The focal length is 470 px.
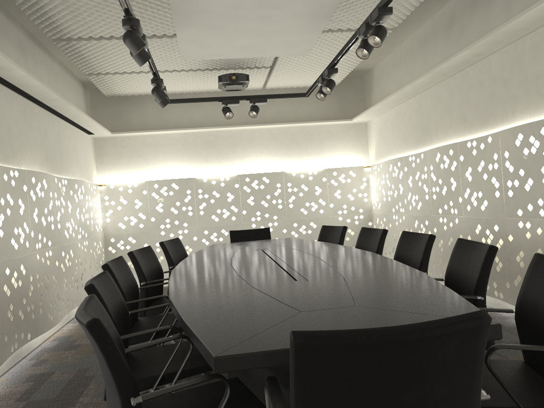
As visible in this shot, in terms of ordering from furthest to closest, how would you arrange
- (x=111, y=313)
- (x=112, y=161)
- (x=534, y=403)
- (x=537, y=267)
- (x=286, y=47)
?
(x=112, y=161)
(x=286, y=47)
(x=111, y=313)
(x=537, y=267)
(x=534, y=403)

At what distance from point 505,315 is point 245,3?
2.96 metres

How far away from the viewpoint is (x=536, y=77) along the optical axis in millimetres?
3177

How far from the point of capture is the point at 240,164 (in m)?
6.39

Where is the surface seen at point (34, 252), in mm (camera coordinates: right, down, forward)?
(-1882, 382, 3739)

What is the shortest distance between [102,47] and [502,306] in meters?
4.02

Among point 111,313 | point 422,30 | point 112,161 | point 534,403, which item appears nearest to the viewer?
point 534,403

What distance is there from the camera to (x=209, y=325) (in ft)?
4.64

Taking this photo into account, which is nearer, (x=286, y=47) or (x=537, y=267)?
(x=537, y=267)

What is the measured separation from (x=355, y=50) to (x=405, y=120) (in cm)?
104

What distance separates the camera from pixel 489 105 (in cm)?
373

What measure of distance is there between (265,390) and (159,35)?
3.47m

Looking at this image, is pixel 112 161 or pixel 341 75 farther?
pixel 112 161

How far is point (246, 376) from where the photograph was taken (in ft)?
6.60

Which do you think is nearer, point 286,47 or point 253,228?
point 286,47

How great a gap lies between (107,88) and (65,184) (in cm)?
147

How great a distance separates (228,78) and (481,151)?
256cm

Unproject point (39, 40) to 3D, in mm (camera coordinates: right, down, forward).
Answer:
(-2151, -1517, 4361)

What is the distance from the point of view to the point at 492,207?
12.0ft

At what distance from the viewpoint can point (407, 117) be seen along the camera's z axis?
5.27 metres

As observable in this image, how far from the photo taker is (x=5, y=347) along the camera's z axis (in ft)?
10.2

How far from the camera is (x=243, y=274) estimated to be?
7.84 feet

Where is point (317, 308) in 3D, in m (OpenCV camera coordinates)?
(0.15, 0.34, 1.52)
